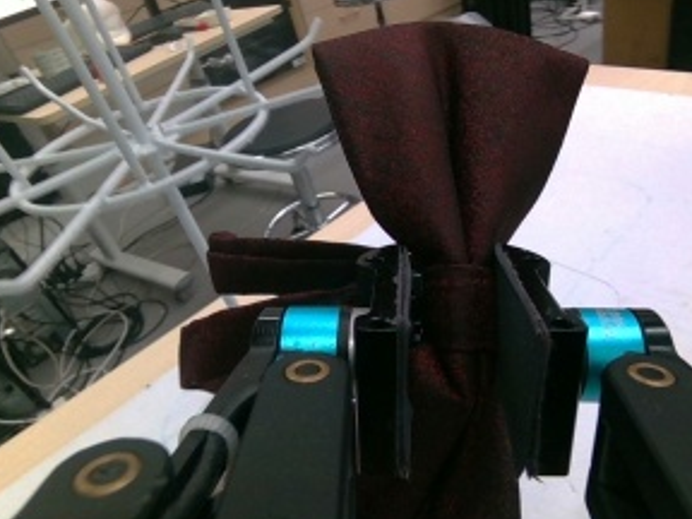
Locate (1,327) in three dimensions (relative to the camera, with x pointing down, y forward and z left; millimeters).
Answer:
(177, 1423, 882)

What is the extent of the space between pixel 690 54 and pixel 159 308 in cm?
228.5

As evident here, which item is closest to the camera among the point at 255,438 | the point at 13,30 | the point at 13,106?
the point at 255,438

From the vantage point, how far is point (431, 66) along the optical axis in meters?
0.100

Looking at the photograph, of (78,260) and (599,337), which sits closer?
(599,337)

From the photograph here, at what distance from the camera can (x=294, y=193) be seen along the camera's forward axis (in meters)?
2.216

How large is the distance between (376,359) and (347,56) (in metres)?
0.061

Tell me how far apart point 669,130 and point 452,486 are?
0.560m

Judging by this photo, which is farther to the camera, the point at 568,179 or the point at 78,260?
the point at 78,260

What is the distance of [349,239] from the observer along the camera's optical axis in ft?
1.661

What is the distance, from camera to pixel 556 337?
73 mm

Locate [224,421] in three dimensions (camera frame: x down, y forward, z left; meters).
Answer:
(0.021, 0.069, 0.016)

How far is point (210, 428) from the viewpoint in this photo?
0.068m

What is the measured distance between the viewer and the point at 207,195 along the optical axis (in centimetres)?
241.2

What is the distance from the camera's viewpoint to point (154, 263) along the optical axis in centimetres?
188.1

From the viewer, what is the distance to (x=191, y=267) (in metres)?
1.926

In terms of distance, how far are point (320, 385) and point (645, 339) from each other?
50mm

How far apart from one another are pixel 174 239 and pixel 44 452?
1.838 metres

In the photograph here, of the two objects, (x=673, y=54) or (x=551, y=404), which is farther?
(x=673, y=54)

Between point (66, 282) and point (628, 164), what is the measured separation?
1.940 meters

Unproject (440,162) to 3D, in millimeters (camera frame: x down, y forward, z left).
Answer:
(-19, 101, -19)

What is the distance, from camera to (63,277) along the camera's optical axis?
194.9cm

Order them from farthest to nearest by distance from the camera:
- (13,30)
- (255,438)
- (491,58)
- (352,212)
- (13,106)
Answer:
1. (13,30)
2. (13,106)
3. (352,212)
4. (491,58)
5. (255,438)
